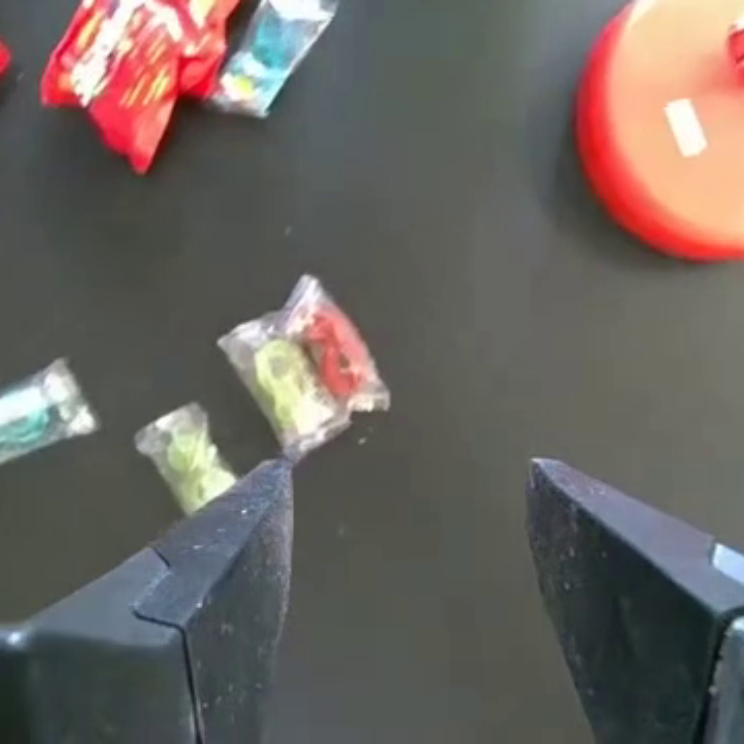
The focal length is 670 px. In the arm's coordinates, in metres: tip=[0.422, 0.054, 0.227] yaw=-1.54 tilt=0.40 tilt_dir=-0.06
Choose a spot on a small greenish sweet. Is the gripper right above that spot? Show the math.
Small greenish sweet: pixel (184, 455)
Going straight down, the gripper lands at: (360, 425)
Error right in the picture ≈ -0.088 m
Error up in the picture ≈ -0.015 m
Picture right, in the arm's axes = (cos(yaw), sin(yaw)) = (cos(-1.54), sin(-1.54)) = (0.031, -1.000)
Picture up, in the arm's axes = (-sin(yaw), cos(yaw)) = (1.000, 0.031)
Move = error right × picture right + error up × picture up = -0.088 × (0.031, -1.000) + (-0.015) × (1.000, 0.031) = (-0.018, 0.088) m
New position = tip + move = (0.422, 0.054) + (-0.018, 0.088) = (0.404, 0.142) m
Distance to move = √((-0.018)² + 0.088²) = 0.090 m
Lined up (within 0.02 m)? 0.090 ≥ 0.02, so no
